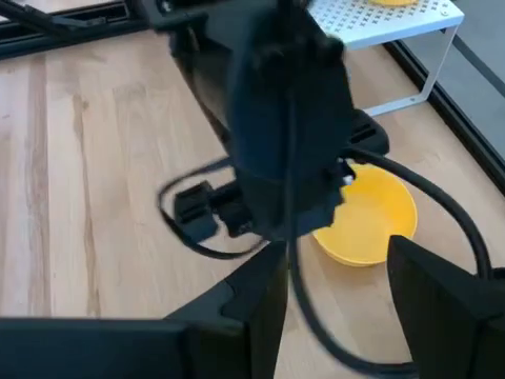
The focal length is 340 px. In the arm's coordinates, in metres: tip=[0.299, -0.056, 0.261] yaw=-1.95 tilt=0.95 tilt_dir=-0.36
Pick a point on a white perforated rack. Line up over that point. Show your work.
White perforated rack: at (367, 24)
Where the gripper would land: (320, 361)
Error right in the image: about 0.059 m
Error up in the image: about 0.330 m
Image right, in the arm's axes = (cos(yaw), sin(yaw)) = (cos(-1.95), sin(-1.95)) = (-0.370, -0.929)
Image up, in the arm's axes = (-sin(yaw), cos(yaw)) = (0.929, -0.370)
Move = error right * image right + error up * image up = 0.059 * (-0.370, -0.929) + 0.330 * (0.929, -0.370) = (0.285, -0.177) m
New position = tip + move = (0.299, -0.056) + (0.285, -0.177) = (0.584, -0.233) m
Length of the move = sqrt(0.285^2 + (-0.177)^2) = 0.335 m
Already lined up (within 0.02 m)? 0.335 >= 0.02, so no
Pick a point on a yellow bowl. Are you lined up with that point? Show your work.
Yellow bowl: at (377, 215)
Where the gripper would land: (320, 361)
Error right in the image: about 0.072 m
Error up in the image: about 0.160 m
Image right, in the arm's axes = (cos(yaw), sin(yaw)) = (cos(-1.95), sin(-1.95)) = (-0.370, -0.929)
Image up, in the arm's axes = (-sin(yaw), cos(yaw)) = (0.929, -0.370)
Move = error right * image right + error up * image up = 0.072 * (-0.370, -0.929) + 0.160 * (0.929, -0.370) = (0.122, -0.126) m
New position = tip + move = (0.299, -0.056) + (0.122, -0.126) = (0.421, -0.182) m
Length of the move = sqrt(0.122^2 + (-0.126)^2) = 0.175 m
Lined up (within 0.02 m)? 0.175 >= 0.02, so no
